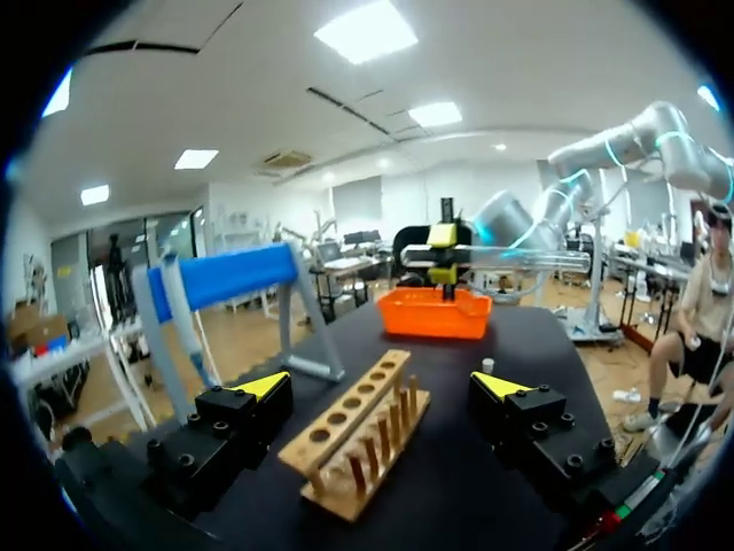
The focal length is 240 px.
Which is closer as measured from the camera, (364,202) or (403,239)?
(403,239)

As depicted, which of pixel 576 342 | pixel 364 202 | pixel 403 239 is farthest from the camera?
pixel 364 202

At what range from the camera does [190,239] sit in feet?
14.471

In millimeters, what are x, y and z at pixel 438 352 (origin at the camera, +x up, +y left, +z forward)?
(-145, -132, 519)

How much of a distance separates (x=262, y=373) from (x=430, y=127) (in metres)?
3.813

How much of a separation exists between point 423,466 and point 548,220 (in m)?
0.519

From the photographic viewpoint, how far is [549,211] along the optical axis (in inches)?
17.09

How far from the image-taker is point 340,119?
2608mm

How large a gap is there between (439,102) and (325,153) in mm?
2284

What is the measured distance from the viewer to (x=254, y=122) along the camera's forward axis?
2154 mm

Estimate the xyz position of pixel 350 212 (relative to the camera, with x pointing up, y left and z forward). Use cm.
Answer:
(194.7, 75.6, 612.4)

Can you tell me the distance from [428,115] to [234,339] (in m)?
3.837

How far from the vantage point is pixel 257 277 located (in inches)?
13.64

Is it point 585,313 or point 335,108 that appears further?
point 335,108

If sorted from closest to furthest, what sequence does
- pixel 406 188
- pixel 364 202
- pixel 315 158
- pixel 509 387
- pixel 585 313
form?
1. pixel 509 387
2. pixel 585 313
3. pixel 315 158
4. pixel 406 188
5. pixel 364 202

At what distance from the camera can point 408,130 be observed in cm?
313.5

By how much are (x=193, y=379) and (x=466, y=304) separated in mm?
2423

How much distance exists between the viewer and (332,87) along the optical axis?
1.826 meters

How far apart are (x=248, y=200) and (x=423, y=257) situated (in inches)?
210.28

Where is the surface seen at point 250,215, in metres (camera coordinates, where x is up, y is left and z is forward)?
(1.530, 2.719, 4.478)

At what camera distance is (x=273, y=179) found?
4.667m

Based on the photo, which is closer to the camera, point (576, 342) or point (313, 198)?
point (576, 342)

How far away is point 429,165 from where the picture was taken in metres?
4.899
